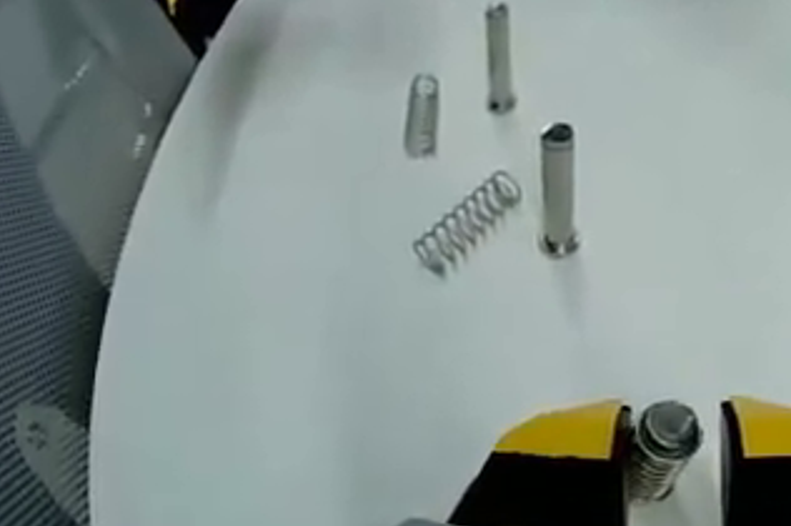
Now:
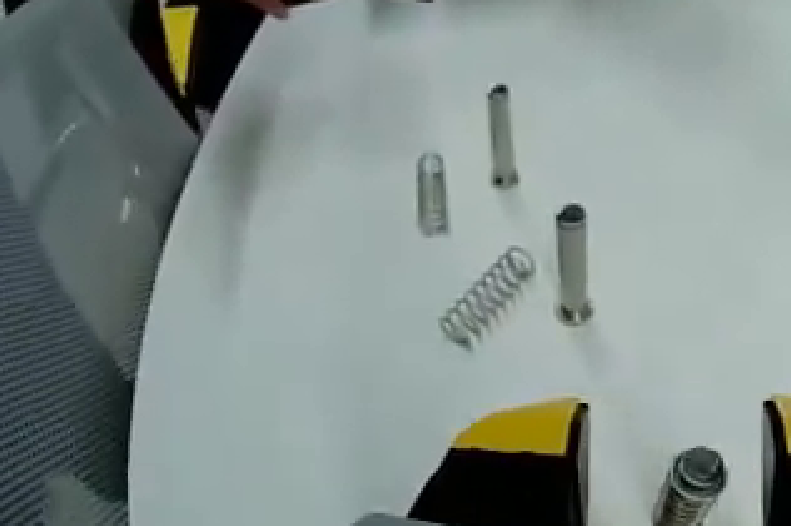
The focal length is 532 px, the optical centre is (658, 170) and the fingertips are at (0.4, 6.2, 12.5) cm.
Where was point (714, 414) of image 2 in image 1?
[696, 365]
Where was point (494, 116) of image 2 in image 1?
[493, 37]
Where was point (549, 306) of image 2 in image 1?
[532, 236]
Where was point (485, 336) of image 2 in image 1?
[461, 264]
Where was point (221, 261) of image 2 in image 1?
[207, 174]
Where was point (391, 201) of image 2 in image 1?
[382, 121]
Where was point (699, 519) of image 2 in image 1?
[670, 481]
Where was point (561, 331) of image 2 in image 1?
[543, 264]
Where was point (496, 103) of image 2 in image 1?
[496, 24]
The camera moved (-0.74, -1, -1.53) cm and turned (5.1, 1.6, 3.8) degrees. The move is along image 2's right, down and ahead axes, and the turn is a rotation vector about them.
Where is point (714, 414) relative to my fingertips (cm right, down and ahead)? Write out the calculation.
In image 1: (696, 365)
Lens distortion: too large to triangulate
Depth by eye ≈ 19.1 cm
Right of the camera ≈ 2.2 cm
Down from the camera ≈ 9.5 cm
Offset = (right, down, depth) - fingertips = (2.2, 9.5, 19.1) - (0.4, 6.2, 12.5) = (1.8, 3.3, 6.6) cm
Between the fingers? no
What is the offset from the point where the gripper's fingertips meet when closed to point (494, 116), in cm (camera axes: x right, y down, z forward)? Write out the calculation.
In image 1: (493, 37)
Lens distortion: too large to triangulate
Depth by eye ≈ 26.4 cm
Right of the camera ≈ -8.5 cm
Down from the camera ≈ -2.8 cm
Offset = (right, down, depth) - fingertips = (-8.5, -2.8, 26.4) - (0.4, 6.2, 12.5) = (-8.9, -9.0, 13.9) cm
Between the fingers? no
